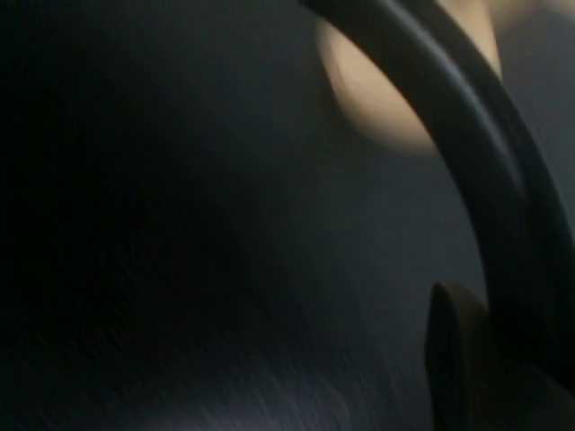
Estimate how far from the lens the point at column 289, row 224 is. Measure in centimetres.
25.4

